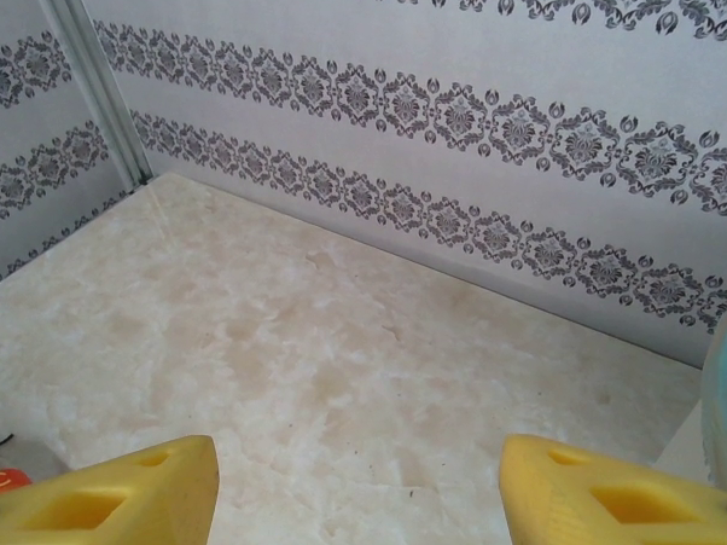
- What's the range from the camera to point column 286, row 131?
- 0.61 meters, roughly.
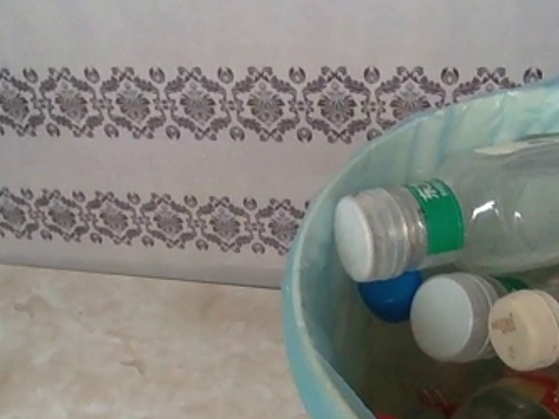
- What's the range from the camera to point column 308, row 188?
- 0.60 meters, roughly.
